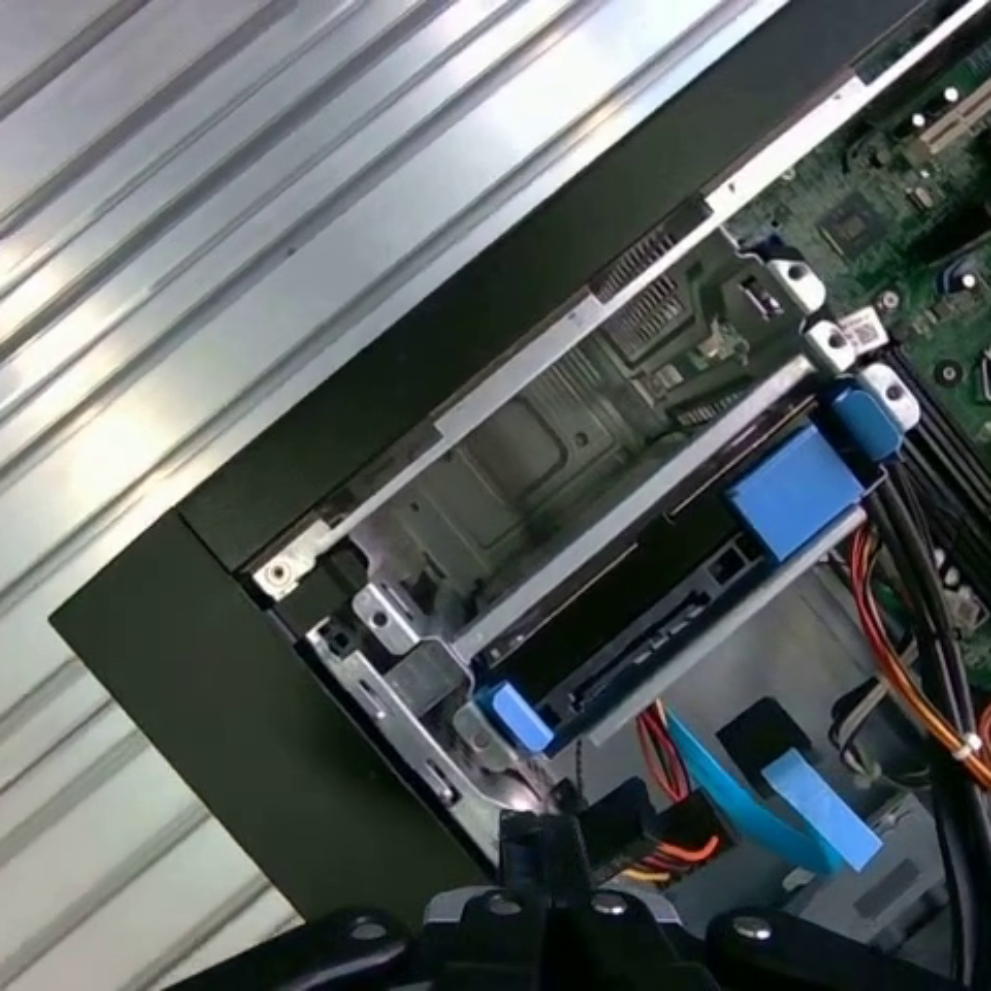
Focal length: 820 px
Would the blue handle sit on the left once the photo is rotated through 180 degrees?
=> Yes.
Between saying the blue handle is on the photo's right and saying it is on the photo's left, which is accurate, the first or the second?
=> The first.
